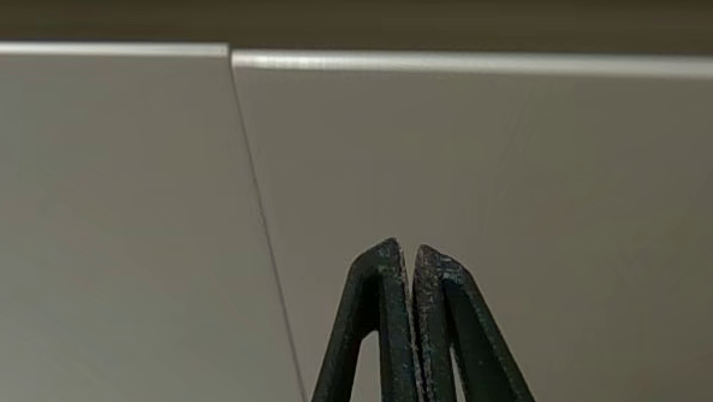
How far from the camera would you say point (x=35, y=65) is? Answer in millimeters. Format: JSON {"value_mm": 281}
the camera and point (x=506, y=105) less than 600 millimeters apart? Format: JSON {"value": true}
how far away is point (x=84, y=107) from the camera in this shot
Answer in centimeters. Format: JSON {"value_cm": 29.1}
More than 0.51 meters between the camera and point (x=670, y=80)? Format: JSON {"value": false}
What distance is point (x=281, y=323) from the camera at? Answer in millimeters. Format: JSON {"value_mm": 367}
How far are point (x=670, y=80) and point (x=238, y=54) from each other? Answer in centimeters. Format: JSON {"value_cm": 14.0}
